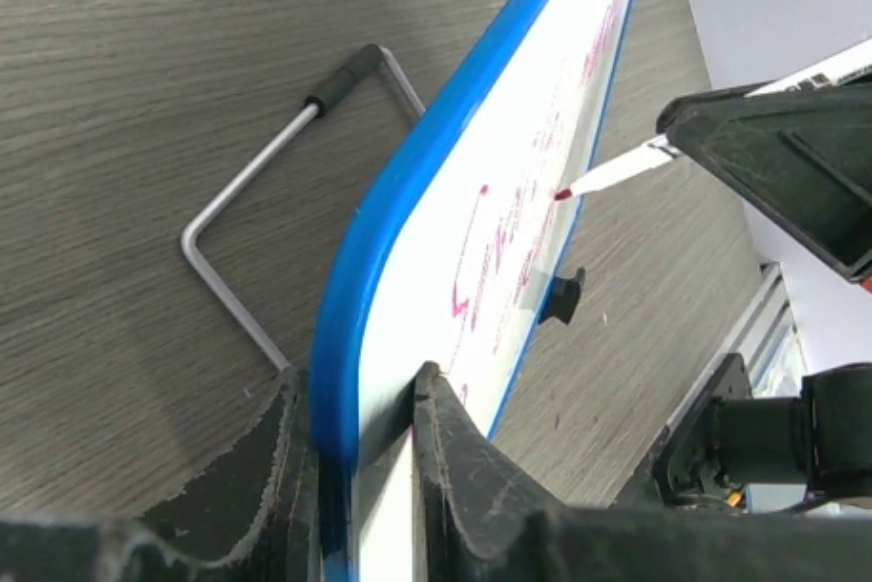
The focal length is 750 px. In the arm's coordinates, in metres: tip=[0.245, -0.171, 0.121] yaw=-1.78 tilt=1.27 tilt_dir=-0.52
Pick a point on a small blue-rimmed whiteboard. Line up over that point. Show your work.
Small blue-rimmed whiteboard: pixel (451, 249)
Spot straight below the gripper: (105, 424)
Error right in the picture ≈ -0.001 m
Error up in the picture ≈ 0.023 m
Picture right, in the arm's axes = (cos(yaw), sin(yaw)) = (cos(-1.78), sin(-1.78)) = (-0.208, -0.978)
Picture up, in the arm's axes = (-sin(yaw), cos(yaw)) = (0.978, -0.208)
Move = error right × picture right + error up × picture up = -0.001 × (-0.208, -0.978) + 0.023 × (0.978, -0.208) = (0.023, -0.004) m
Target = tip + move = (0.245, -0.171) + (0.023, -0.004) = (0.268, -0.175) m
Length of the move = √(0.023² + (-0.004)²) = 0.023 m
Lined up before the move (within 0.02 m)? 0.023 ≥ 0.02, so no
